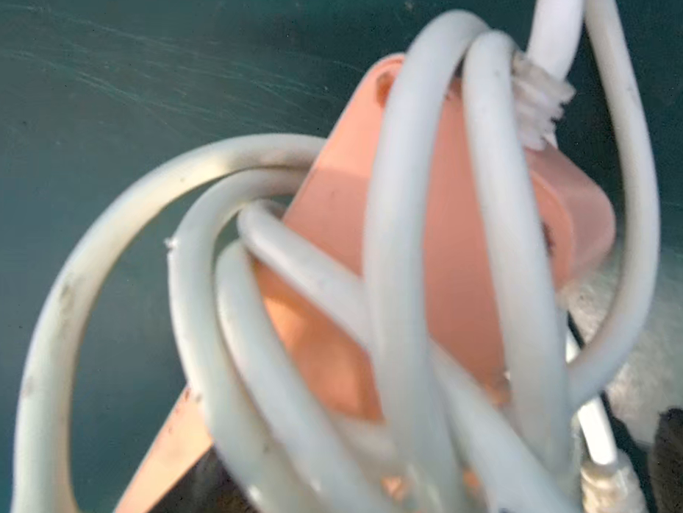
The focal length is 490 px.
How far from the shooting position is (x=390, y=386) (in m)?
0.07

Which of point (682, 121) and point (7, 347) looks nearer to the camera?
point (682, 121)

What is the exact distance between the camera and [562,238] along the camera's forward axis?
7.7 cm

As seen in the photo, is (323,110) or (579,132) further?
(323,110)

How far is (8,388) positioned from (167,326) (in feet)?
0.29

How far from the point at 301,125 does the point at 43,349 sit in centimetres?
7.7

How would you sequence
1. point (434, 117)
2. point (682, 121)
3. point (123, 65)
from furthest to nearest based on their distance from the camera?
point (123, 65), point (682, 121), point (434, 117)

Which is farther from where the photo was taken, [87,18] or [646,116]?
[87,18]

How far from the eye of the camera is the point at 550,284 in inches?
2.59

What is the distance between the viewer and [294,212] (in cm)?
9.3

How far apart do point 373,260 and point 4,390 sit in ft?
0.73

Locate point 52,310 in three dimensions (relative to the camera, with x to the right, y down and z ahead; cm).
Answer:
(-5.1, 0.8, 10.6)

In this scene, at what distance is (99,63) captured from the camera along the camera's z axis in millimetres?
170

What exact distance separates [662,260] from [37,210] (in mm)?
206

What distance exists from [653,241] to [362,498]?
3.10 inches

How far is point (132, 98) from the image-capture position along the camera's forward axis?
0.555 feet

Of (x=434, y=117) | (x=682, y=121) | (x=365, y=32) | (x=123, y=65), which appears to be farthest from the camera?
(x=123, y=65)

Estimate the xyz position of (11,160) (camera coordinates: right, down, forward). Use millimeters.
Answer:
(-111, -34, 199)

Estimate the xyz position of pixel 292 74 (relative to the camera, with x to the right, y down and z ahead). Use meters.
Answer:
(-0.013, -0.049, 0.143)

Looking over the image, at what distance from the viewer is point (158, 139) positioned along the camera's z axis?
17.0 cm

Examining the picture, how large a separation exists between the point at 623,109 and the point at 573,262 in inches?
1.87

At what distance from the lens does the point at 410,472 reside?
0.07 m

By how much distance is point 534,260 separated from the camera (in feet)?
0.21
